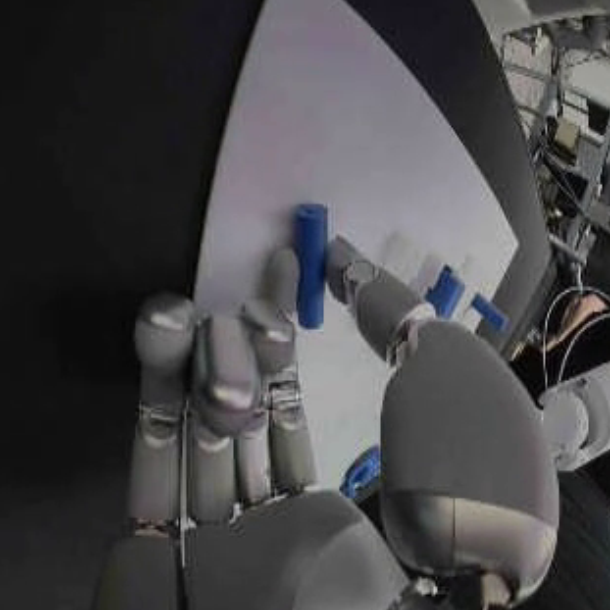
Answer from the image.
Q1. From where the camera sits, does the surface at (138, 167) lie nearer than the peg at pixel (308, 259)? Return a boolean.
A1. True

